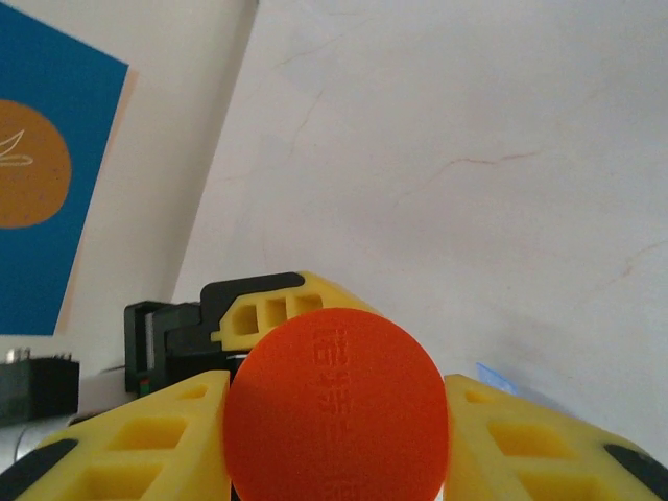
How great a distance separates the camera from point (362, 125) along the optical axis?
439 millimetres

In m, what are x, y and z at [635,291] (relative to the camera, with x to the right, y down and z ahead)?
(0.192, 0.026, 0.257)

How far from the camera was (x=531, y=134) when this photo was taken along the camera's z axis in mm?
318

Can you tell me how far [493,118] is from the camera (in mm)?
342

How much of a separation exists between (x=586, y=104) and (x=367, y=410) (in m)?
0.32

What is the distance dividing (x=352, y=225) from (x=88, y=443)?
1.210 feet

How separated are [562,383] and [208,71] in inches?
25.98

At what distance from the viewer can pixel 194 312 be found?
0.15 metres

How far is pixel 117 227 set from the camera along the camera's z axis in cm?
62.6

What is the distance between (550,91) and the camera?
1.031 ft

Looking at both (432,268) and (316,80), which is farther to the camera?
(316,80)

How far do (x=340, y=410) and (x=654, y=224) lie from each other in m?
0.28

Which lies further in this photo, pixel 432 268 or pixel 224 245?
pixel 224 245

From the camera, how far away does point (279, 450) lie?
0.251ft

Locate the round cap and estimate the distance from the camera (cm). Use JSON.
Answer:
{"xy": [334, 407], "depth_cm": 7.5}

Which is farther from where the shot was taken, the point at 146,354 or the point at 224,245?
the point at 224,245

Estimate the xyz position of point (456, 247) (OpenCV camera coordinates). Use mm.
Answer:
(104, -2, 342)

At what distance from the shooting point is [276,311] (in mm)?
154
